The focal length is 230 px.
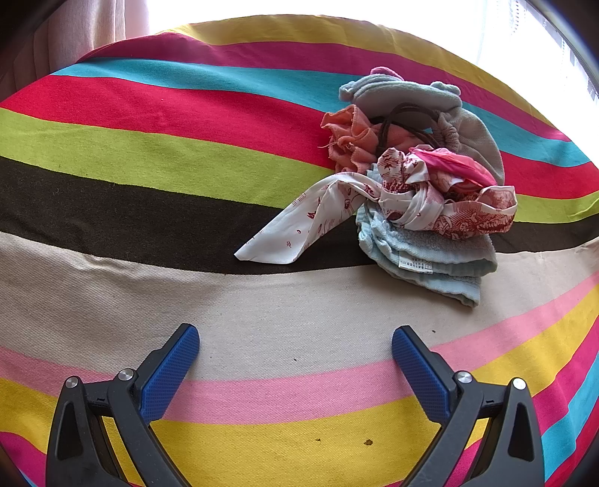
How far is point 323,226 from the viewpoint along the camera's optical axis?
12.3cm

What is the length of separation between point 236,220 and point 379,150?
0.106 meters

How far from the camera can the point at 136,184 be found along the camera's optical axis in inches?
4.57

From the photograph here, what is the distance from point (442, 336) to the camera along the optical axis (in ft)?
0.366

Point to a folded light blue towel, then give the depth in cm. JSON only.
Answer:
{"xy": [431, 255], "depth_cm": 11.7}

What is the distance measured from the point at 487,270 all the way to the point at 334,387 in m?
0.119

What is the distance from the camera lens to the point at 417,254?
117mm

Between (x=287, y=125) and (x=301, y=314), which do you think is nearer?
(x=301, y=314)

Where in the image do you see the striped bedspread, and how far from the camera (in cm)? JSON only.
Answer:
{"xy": [150, 150], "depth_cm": 12.6}

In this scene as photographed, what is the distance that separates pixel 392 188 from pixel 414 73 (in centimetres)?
18.8

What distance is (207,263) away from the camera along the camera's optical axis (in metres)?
0.118

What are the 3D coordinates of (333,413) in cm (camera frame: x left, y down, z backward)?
(-1.5, 7.5, -8.5)

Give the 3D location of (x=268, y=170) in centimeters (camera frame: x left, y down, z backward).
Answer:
(2.2, -5.3, -14.9)

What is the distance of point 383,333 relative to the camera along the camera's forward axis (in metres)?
0.111

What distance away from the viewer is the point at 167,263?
0.360 ft

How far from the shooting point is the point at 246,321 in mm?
109

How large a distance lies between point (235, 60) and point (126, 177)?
0.164 m

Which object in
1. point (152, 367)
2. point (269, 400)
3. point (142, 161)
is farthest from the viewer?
point (142, 161)

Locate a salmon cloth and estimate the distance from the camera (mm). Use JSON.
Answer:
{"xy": [348, 141], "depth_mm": 145}

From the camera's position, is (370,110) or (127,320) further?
(370,110)
